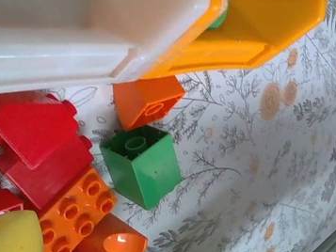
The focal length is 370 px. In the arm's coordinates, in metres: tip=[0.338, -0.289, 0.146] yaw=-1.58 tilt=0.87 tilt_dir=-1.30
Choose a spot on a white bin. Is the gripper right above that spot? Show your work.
White bin: pixel (11, 57)
Going straight down, the gripper lands at: (26, 137)
Offset right in the image ≈ -0.007 m
Offset up in the image ≈ 0.037 m
Image right, in the arm's axes = (cos(yaw), sin(yaw)) = (cos(-1.58), sin(-1.58)) = (-0.009, -1.000)
Image up, in the arm's axes = (-sin(yaw), cos(yaw)) = (1.000, -0.009)
Move = offset right * image right + offset up * image up = -0.007 * (-0.009, -1.000) + 0.037 * (1.000, -0.009) = (0.037, 0.007) m
Target = tip + move = (0.338, -0.289) + (0.037, 0.007) = (0.375, -0.282) m
Distance to move = sqrt(0.037^2 + 0.007^2) = 0.038 m
Lined up (within 0.02 m)? 0.038 >= 0.02, so no
